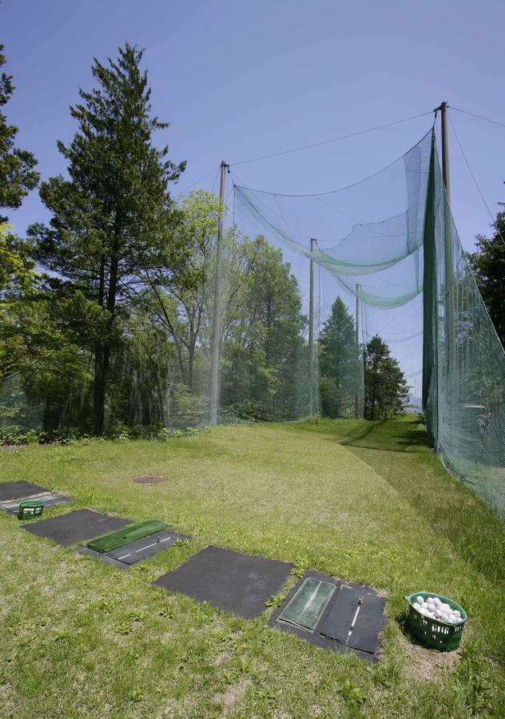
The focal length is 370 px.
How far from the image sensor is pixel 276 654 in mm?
1558

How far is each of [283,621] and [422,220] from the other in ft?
20.5

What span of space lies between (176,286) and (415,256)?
4.80m

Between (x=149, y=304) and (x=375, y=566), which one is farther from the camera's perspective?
(x=149, y=304)

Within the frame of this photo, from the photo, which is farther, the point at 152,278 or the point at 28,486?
the point at 152,278

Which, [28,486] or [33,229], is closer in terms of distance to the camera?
[28,486]

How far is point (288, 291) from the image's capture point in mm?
9484

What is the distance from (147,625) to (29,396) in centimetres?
616

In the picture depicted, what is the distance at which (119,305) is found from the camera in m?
7.75

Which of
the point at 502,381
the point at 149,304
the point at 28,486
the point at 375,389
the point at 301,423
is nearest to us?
the point at 502,381

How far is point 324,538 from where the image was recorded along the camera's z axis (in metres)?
2.79

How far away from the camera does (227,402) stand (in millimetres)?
8609

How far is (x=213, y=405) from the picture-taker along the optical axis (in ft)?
27.0

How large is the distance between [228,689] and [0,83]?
9.39 meters

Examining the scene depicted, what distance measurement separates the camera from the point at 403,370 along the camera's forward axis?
8242 mm

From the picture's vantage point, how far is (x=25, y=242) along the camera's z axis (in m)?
6.82

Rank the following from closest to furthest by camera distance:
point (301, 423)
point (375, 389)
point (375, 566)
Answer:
1. point (375, 566)
2. point (301, 423)
3. point (375, 389)

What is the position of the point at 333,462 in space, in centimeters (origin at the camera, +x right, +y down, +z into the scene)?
(127, 162, 579)

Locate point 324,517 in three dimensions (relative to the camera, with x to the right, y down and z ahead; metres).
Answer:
(0.65, 1.41, 3.31)

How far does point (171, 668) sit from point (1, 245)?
24.1 ft

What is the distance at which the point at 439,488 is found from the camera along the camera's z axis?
4289mm

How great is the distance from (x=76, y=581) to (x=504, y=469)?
3.45 metres

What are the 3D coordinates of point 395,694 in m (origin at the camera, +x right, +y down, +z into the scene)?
(0.53, 1.24, 1.37)
